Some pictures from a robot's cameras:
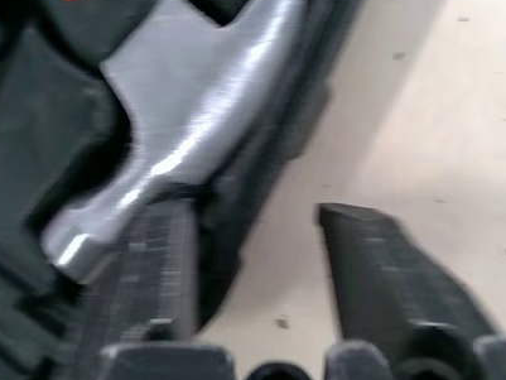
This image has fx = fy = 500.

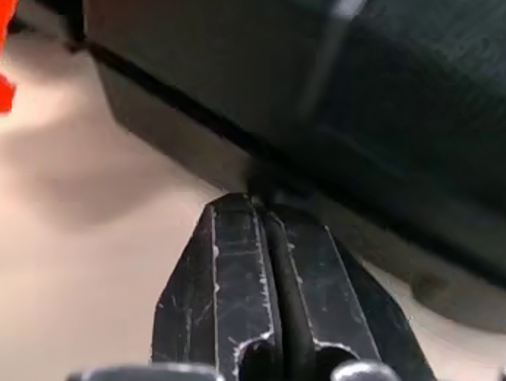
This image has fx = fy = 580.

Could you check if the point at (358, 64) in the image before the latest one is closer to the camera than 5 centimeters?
no

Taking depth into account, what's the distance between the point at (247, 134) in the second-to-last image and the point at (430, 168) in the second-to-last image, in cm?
4.4 centimeters

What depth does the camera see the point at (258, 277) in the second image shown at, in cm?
6.7 centimeters

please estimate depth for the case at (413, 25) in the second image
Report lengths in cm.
6.2 centimeters

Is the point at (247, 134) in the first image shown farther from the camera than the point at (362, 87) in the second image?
yes

